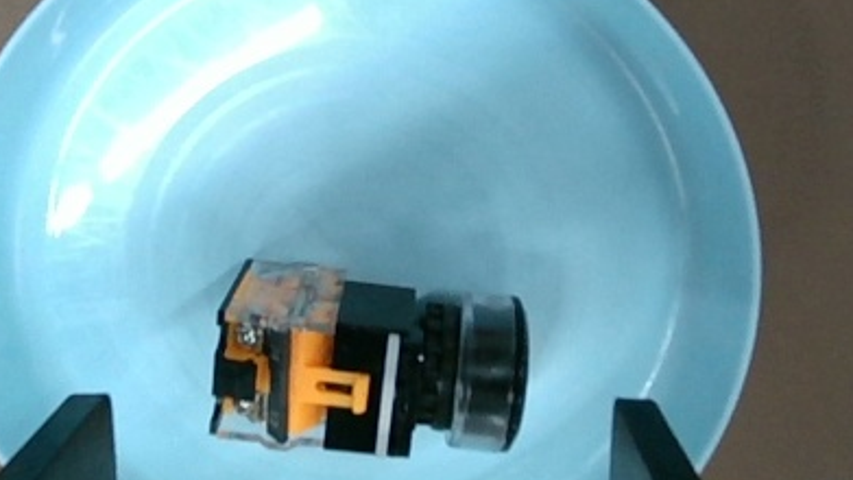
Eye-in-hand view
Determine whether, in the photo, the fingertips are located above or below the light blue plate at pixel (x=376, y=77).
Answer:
In the photo, the fingertips are below the light blue plate at pixel (x=376, y=77).
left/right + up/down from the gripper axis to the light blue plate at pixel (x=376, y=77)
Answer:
To line the gripper up with the light blue plate at pixel (x=376, y=77) in its own frame, it should move 1 mm right and 70 mm up.
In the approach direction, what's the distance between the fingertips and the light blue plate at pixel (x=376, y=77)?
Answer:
The light blue plate at pixel (x=376, y=77) is 35 mm ahead.
